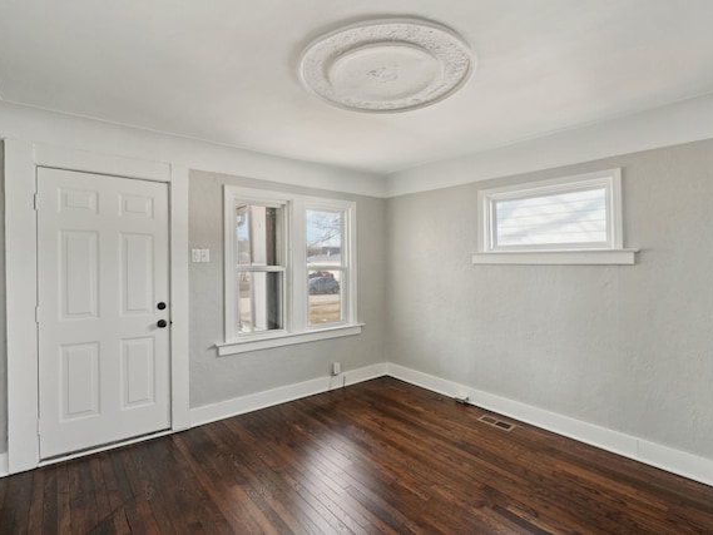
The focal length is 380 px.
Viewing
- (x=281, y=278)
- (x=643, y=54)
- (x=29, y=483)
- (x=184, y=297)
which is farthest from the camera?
(x=281, y=278)

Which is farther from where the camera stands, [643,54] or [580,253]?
[580,253]

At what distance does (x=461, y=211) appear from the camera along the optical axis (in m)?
3.79

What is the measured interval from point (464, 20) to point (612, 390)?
2.73 m

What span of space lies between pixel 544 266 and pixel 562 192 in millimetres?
629

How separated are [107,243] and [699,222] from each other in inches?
162

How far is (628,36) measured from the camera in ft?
5.71

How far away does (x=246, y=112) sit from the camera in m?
2.57

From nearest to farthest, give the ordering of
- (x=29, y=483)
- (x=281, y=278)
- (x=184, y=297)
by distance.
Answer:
(x=29, y=483) → (x=184, y=297) → (x=281, y=278)

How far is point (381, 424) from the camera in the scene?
3.25 meters

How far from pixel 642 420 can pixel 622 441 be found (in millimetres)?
221

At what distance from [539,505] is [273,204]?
320 cm

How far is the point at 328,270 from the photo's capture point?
426 centimetres

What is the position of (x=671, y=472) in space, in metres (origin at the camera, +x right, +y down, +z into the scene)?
(2.09, 1.37, 2.50)

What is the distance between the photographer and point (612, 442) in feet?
9.15

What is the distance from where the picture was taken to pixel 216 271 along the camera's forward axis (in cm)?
335

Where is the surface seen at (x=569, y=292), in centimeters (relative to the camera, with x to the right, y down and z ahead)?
(172, 20, 304)

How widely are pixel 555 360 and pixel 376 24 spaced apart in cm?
284

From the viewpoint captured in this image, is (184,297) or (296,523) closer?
(296,523)

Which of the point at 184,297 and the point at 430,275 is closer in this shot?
the point at 184,297

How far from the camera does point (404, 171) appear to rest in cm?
433

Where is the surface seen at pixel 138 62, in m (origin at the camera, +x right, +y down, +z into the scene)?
(-1.12, -1.06, 1.93)

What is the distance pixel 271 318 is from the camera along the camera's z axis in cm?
387
